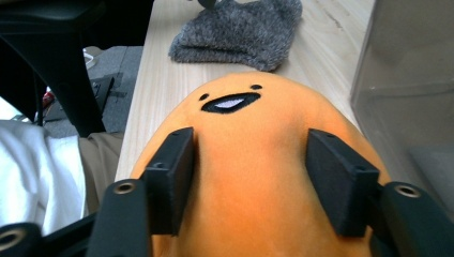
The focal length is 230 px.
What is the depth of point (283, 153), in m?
0.096
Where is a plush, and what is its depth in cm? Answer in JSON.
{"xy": [254, 216], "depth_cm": 8.1}
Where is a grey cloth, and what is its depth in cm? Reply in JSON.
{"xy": [239, 33], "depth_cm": 25.6}
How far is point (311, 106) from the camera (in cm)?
12.6
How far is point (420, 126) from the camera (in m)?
0.127
